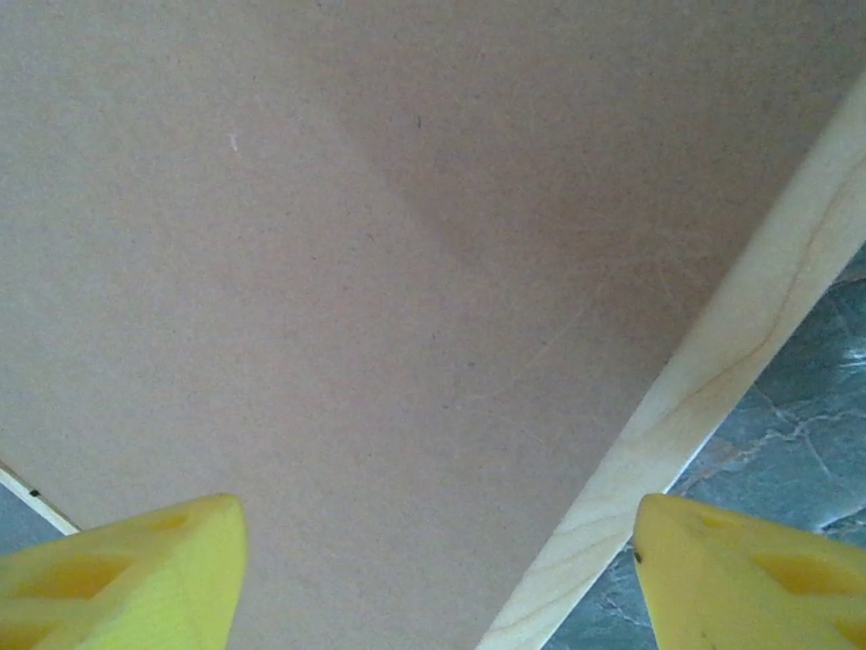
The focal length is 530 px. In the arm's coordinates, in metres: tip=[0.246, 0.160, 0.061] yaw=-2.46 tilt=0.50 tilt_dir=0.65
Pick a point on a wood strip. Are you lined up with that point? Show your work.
Wood strip: pixel (813, 230)
Going straight down, the gripper lands at: (519, 409)
Offset right in the image ≈ 0.047 m
Offset up in the image ≈ 0.048 m
Image right, in the arm's axes = (cos(yaw), sin(yaw)) = (cos(-2.46), sin(-2.46)) = (-0.777, -0.630)
Image up, in the arm's axes = (-sin(yaw), cos(yaw)) = (0.630, -0.777)
Move = offset right · image right + offset up · image up = 0.047 · (-0.777, -0.630) + 0.048 · (0.630, -0.777) = (-0.006, -0.067) m
New position = tip + move = (0.246, 0.160) + (-0.006, -0.067) = (0.240, 0.093) m
Distance to move = √((-0.006)² + (-0.067)²) = 0.067 m
Lined up (within 0.02 m)? 0.067 ≥ 0.02, so no
